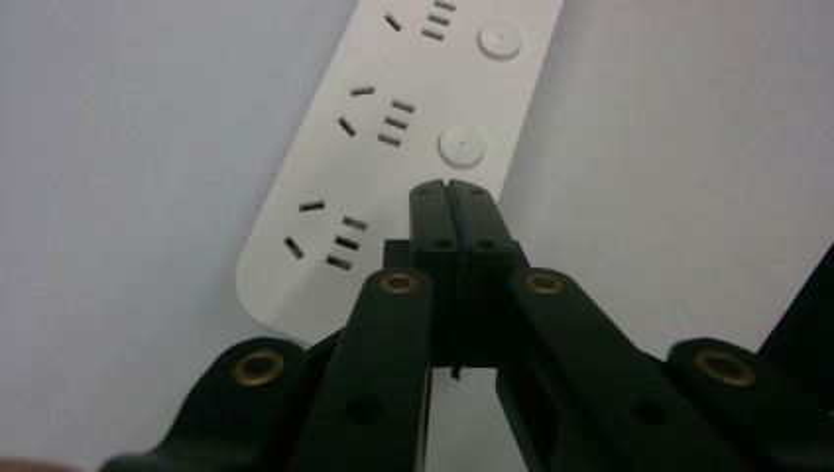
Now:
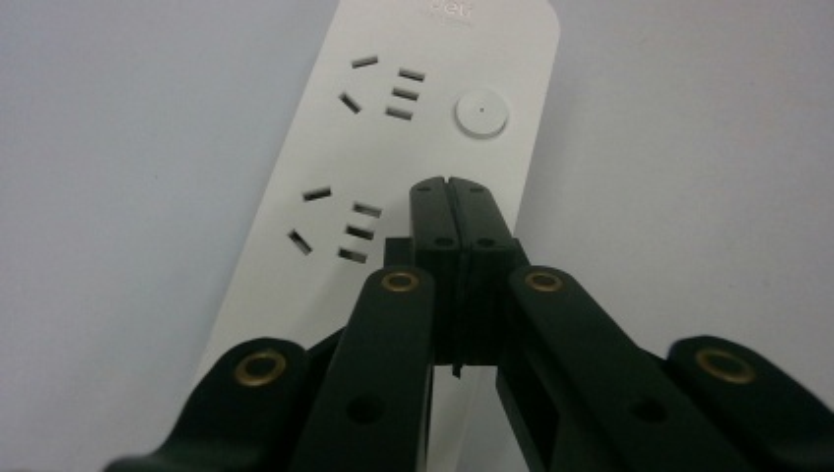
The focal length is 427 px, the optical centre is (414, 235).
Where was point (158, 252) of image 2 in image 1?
[257, 57]
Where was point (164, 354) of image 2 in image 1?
[261, 131]
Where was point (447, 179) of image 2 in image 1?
moved
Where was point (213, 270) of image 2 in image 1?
[302, 73]
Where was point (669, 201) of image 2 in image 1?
[665, 56]
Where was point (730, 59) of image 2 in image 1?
out of view
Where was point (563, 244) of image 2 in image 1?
[581, 79]
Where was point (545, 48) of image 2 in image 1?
out of view
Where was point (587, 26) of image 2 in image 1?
out of view
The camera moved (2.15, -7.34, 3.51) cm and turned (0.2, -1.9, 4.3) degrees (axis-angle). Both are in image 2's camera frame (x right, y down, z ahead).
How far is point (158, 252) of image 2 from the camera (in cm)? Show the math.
Match in image 1: (257, 57)
Lens distortion: small
With the camera's turn undone = (257, 57) rotated by (-0.2, 1.9, -4.3) degrees = (260, 72)
Parallax in y = 72 − 252 = -180 px
Pixels from centre = 72 − 235 = -163 px
Depth = (focal length × move down − pixels from centre × move ahead) / parallax = (427 × (-7.34) − (-163) × 3.51) / (-180) = (-3134.18 − (-572.13)) / (-180) = -2562.05 / (-180) = 14.2 cm
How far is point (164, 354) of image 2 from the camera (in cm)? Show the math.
Match in image 1: (261, 131)
Lens distortion: small
With the camera's turn undone = (261, 131) rotated by (-0.2, 1.9, -4.3) degrees = (270, 145)
Parallax in y = 145 − 354 = -209 px
Pixels from centre = 145 − 235 = -90 px
Depth = (focal length × move down − pixels from centre × move ahead) / parallax = (427 × (-7.34) − (-90) × 3.51) / (-209) = (-3134.18 − (-315.9)) / (-209) = -2818.28 / (-209) = 13.5 cm
